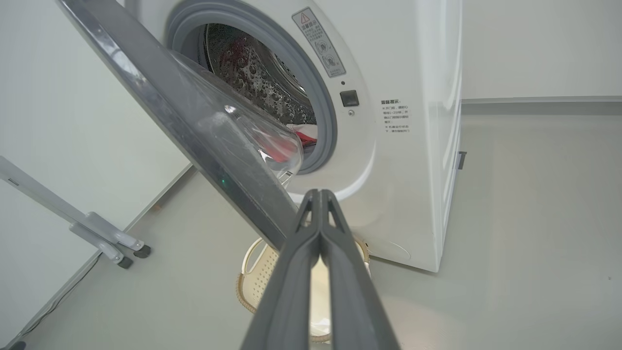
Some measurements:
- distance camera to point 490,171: 679 millimetres.
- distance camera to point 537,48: 588 millimetres.
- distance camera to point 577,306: 408 millimetres.
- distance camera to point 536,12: 541 millimetres.
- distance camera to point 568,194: 549 millimetres.
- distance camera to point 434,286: 530 millimetres.
